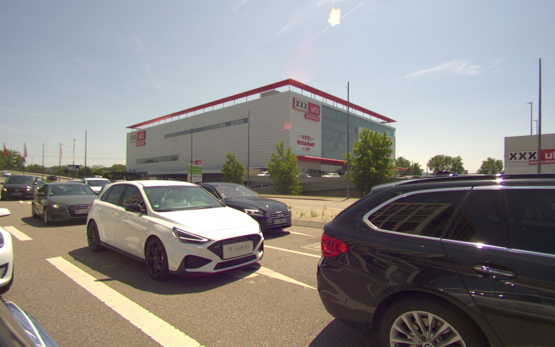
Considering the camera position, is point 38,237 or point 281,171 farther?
point 281,171

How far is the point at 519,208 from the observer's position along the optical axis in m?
1.84

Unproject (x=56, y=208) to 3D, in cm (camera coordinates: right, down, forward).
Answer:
(-711, 109, 967)

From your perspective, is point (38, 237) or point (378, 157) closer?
point (38, 237)

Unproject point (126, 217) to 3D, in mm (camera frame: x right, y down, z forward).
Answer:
(-2539, 726, 5059)

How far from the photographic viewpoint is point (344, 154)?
119ft

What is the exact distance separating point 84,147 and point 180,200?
65.9 meters

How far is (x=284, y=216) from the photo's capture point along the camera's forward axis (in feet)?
25.7

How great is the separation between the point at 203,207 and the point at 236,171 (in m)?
45.7

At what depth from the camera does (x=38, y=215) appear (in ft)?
35.5

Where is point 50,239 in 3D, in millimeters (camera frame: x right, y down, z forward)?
(-5722, 1609, 7561)

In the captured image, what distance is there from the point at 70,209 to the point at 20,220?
12.0 feet

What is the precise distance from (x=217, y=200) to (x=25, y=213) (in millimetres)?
12964

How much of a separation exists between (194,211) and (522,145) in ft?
116

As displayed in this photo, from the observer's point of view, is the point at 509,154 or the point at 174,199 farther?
the point at 509,154

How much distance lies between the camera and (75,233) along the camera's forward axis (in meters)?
8.32

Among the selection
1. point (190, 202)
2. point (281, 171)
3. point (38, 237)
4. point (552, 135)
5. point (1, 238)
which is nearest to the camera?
point (1, 238)

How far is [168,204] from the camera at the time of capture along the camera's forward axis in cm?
605

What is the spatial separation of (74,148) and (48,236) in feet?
258

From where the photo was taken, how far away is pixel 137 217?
4.85 meters

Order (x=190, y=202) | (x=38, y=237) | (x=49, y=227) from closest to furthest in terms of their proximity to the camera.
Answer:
(x=190, y=202), (x=38, y=237), (x=49, y=227)

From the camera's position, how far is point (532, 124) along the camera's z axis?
4970 cm

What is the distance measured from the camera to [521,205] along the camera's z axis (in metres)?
1.88
